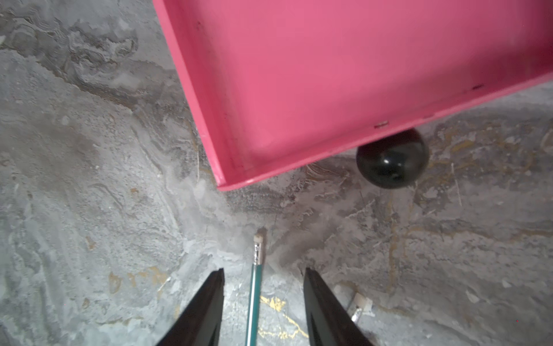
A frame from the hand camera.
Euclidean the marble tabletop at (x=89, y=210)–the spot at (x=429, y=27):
300mm
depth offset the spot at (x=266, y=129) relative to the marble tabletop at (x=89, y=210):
-64mm
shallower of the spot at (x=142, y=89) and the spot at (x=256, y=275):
The spot at (x=256, y=275)
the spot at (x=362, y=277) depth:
130mm
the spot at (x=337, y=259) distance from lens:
135mm
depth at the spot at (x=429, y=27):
112mm
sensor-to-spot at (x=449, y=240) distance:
123mm
